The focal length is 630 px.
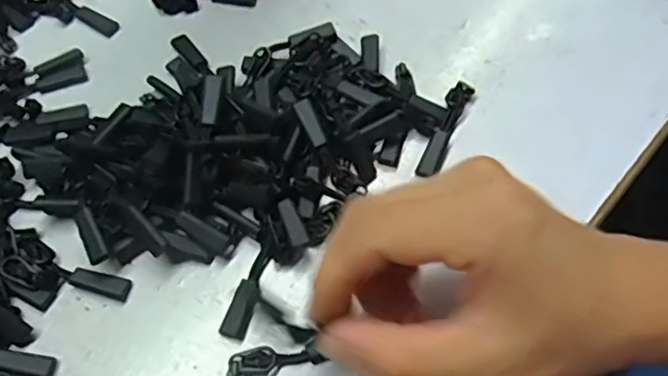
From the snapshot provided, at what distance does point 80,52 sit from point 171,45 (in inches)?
1.80

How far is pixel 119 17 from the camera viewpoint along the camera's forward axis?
1.083ft

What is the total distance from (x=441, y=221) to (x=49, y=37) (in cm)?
24.3

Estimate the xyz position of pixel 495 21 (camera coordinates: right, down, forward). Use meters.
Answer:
(0.085, -0.088, 0.330)

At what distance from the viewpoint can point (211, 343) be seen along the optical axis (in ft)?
0.808

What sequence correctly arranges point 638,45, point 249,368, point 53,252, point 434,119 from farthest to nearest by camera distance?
point 638,45 → point 434,119 → point 53,252 → point 249,368

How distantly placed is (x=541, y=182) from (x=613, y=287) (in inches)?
4.14

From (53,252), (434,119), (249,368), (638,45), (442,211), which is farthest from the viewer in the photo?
(638,45)

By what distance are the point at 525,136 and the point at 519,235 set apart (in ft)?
0.430

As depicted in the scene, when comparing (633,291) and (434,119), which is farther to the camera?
(434,119)

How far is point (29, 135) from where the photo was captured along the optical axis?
28.5 centimetres

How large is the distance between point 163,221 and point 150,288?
1.10 inches

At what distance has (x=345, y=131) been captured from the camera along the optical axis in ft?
0.883

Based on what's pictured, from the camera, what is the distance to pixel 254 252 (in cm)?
26.5

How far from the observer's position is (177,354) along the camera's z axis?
245mm

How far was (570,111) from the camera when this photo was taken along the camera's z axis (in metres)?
0.302

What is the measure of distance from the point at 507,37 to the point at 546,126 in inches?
2.22

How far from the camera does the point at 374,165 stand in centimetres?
28.5

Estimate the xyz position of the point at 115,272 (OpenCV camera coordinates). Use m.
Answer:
(-0.091, 0.035, 0.260)

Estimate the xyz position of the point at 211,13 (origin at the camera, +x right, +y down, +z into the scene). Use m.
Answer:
(-0.065, -0.092, 0.332)

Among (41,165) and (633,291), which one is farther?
(41,165)

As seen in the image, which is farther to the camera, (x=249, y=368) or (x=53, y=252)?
(x=53, y=252)

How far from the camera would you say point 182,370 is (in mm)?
241
